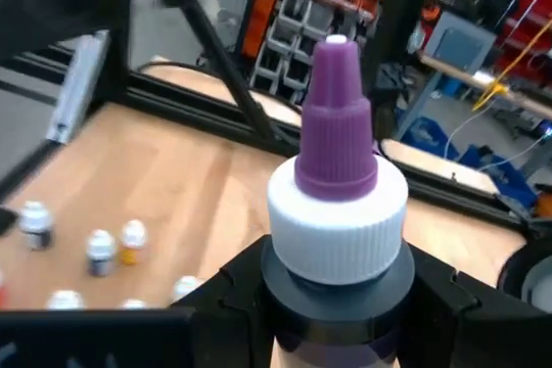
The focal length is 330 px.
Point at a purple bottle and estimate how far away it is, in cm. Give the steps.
Position in the image: (337, 262)
Endpoints: (268, 201), (406, 201)
Apparent size = 406 − 268 = 138 px
Actual size ≈ 2.7 cm
Distance from the camera = focal length × actual size / apparent size = 330 × 2.7 / 138 = 6.5 cm
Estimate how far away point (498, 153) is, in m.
3.006
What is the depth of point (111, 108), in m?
0.448
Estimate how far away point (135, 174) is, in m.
0.378
